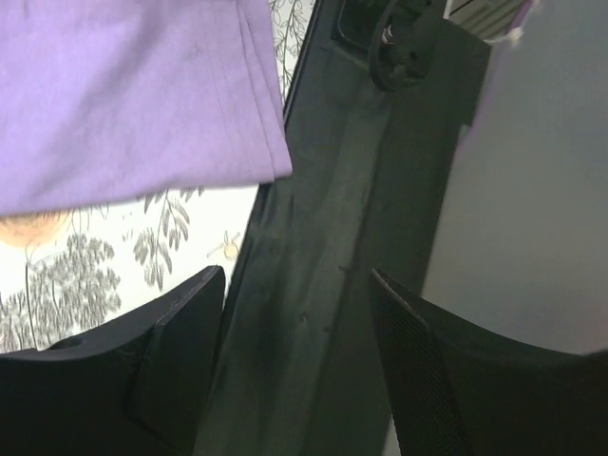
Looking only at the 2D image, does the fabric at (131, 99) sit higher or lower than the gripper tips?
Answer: The fabric at (131, 99) is higher in the 2D image.
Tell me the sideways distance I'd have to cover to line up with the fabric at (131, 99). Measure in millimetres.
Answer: The left/right displacement of the fabric at (131, 99) relative to the tool tip is 87 millimeters left.
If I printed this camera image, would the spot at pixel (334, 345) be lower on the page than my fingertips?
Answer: Yes.
